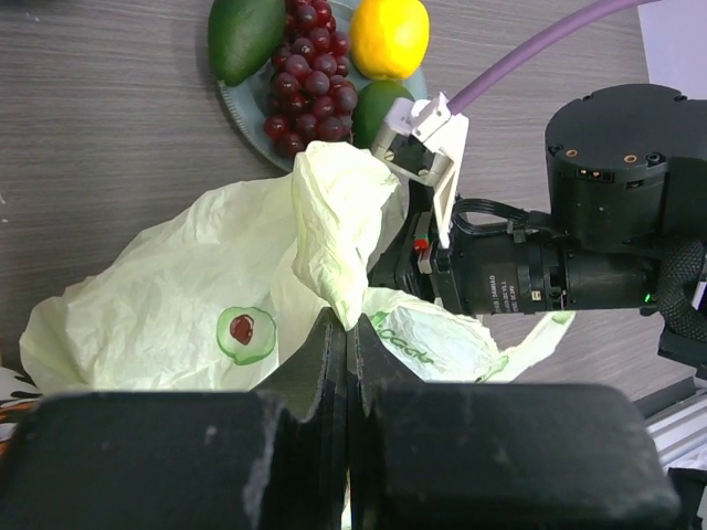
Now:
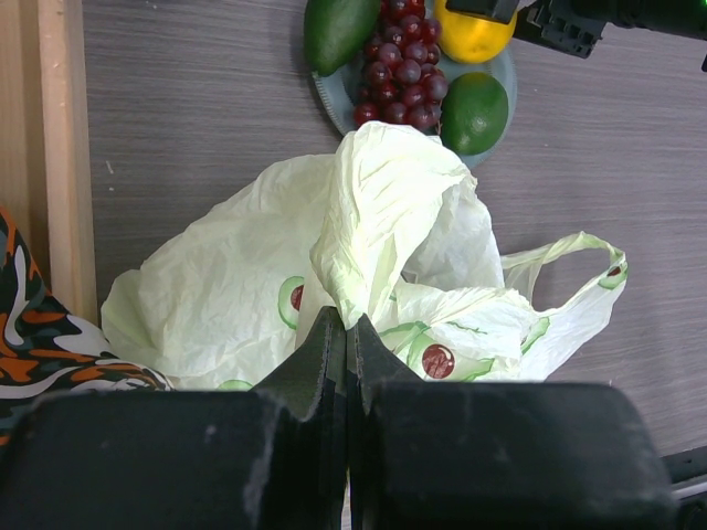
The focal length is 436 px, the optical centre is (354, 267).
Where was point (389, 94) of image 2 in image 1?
[298, 105]
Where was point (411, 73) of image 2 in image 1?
[319, 84]
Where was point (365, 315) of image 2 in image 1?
moved
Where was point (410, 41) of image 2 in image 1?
[319, 53]
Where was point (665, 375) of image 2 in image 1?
[580, 351]
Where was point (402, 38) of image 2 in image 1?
[311, 49]
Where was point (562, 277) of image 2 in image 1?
hidden
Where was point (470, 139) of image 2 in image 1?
hidden
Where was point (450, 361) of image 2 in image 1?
hidden
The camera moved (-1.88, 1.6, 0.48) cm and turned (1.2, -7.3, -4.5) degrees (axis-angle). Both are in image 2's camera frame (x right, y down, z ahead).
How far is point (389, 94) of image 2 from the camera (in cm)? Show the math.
Same point in image 1: (298, 105)
Lens distortion: small
Without the rotation = (298, 105) rotated by (-1.2, 7.3, 4.5) degrees = (366, 115)
Disparity in x = 366 - 389 = -23 px
Pixels from centre = 366 - 354 = 12 px
Depth = (focal length · move right - pixels from centre · move ahead) / disparity = (436 · (-1.88) - 12 · 0.48) / (-23) = (-819.68 - 5.76) / (-23) = -825.44 / (-23) = 35.9 cm
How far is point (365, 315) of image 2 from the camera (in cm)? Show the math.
Same point in image 1: it moved, so can't triangulate
Estimated depth ≈ 13.5 cm
